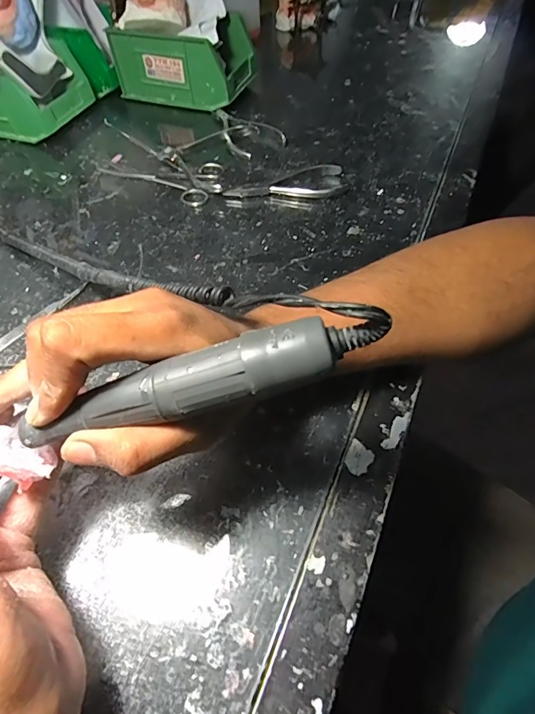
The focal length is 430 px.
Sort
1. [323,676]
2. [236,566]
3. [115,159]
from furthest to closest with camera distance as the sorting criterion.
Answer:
[115,159], [236,566], [323,676]

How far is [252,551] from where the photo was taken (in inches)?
9.95

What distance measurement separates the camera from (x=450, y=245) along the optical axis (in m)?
0.29

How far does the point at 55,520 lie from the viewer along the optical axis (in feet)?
0.86

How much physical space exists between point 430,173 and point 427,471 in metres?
0.33

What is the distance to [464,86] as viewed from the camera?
54.9cm

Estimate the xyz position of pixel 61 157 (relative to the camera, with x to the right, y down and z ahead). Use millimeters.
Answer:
(-251, -248, 486)

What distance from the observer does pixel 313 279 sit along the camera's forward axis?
361mm

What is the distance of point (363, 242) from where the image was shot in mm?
386

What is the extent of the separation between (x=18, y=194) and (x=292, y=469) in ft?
1.35

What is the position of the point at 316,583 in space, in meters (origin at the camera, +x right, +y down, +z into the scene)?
(0.026, 0.116, 0.245)

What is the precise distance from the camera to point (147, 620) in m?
0.23

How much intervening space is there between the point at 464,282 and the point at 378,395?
9.4 cm

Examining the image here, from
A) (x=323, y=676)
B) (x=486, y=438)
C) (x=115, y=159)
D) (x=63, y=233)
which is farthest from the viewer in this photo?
(x=486, y=438)

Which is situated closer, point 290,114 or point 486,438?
point 290,114

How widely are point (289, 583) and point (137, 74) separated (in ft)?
1.98

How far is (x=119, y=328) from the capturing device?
0.17 m

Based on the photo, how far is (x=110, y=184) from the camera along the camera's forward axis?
445mm

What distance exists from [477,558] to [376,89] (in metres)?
0.56

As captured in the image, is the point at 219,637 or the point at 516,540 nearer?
the point at 219,637

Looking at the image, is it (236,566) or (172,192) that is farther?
(172,192)

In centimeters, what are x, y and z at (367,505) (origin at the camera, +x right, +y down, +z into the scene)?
(5.8, 8.3, 26.5)

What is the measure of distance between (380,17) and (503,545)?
1.34 m
